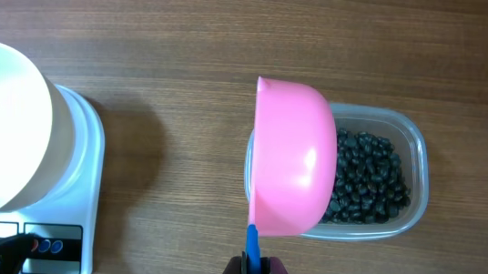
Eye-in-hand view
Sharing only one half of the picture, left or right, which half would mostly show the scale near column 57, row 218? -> left
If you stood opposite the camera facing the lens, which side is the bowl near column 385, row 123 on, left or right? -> left
